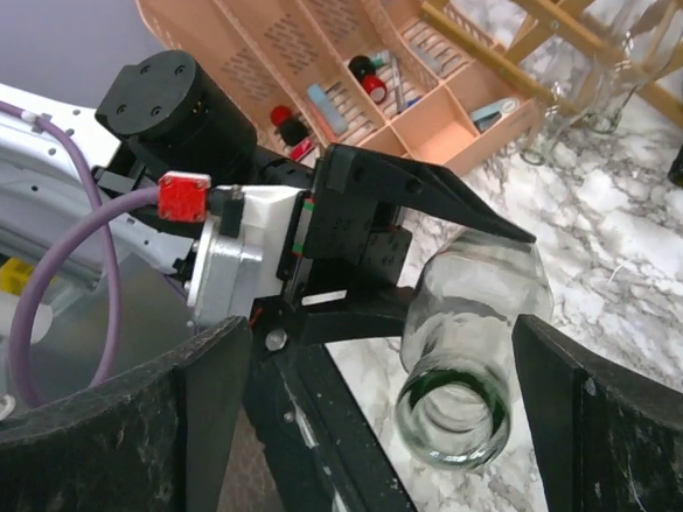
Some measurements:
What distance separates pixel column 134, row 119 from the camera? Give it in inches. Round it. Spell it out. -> Eleven inches.
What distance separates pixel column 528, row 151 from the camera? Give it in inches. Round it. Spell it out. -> Twenty-four inches.
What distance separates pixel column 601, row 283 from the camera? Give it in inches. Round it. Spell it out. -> Nineteen inches.
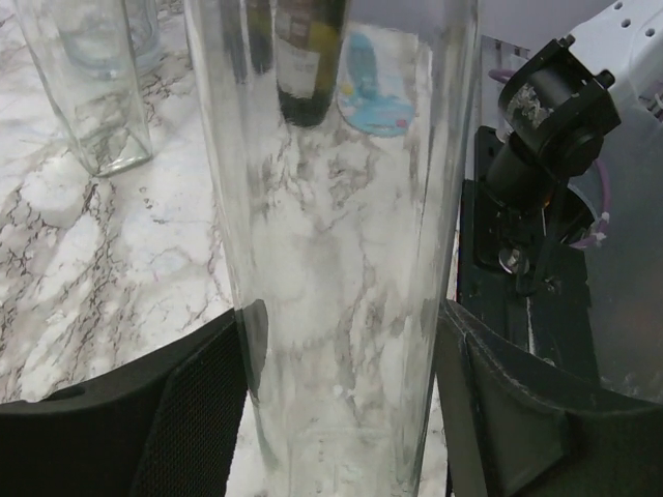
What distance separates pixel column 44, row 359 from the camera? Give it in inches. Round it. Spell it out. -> Eleven inches.
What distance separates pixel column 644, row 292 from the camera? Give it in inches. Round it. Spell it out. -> Sixteen inches.
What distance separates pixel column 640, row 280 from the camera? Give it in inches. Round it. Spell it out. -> Sixteen inches.
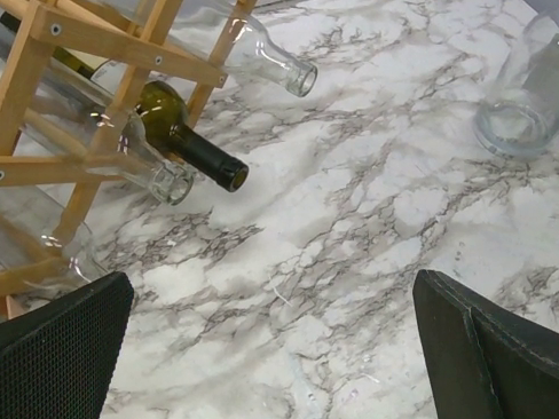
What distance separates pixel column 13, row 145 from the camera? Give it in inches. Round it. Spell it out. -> Fourteen inches.
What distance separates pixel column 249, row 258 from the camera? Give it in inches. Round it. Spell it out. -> Nineteen inches.
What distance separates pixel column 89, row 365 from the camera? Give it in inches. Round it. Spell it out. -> Five inches.
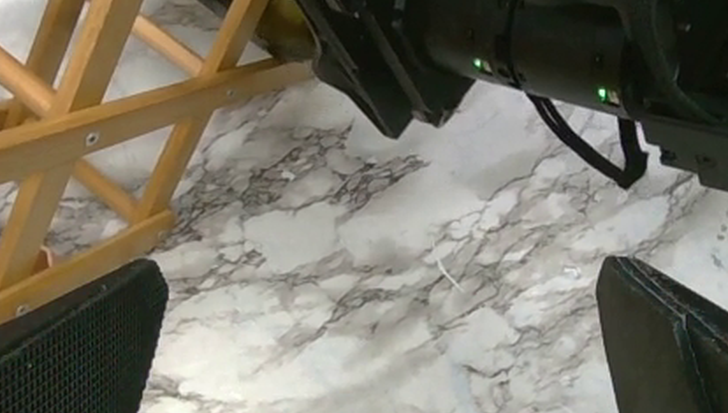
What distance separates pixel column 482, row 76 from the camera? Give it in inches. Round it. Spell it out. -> Twelve inches.
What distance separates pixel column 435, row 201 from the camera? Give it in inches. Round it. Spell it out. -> Nineteen inches.
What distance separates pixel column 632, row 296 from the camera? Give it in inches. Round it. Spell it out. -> Five inches.
